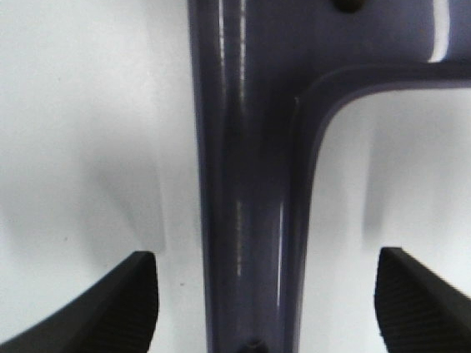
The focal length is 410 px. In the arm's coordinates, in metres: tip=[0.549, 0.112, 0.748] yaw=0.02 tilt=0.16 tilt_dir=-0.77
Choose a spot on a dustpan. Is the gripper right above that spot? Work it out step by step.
Dustpan: pixel (249, 198)
Where the gripper would land: (257, 238)
Offset right in the image ~ -0.003 m
Offset up in the image ~ 0.015 m
Image right, in the arm's axes = (cos(yaw), sin(yaw)) = (cos(0.02), sin(0.02)) = (1.000, 0.020)
Image up, in the arm's axes = (-sin(yaw), cos(yaw)) = (-0.020, 1.000)
Move = offset right * image right + offset up * image up = -0.003 * (1.000, 0.020) + 0.015 * (-0.020, 1.000) = (-0.003, 0.015) m
New position = tip + move = (0.549, 0.112) + (-0.003, 0.015) = (0.546, 0.127) m
Distance to move = sqrt((-0.003)**2 + 0.015**2) = 0.015 m
Lined up (within 0.02 m)? 0.015 < 0.02, so yes
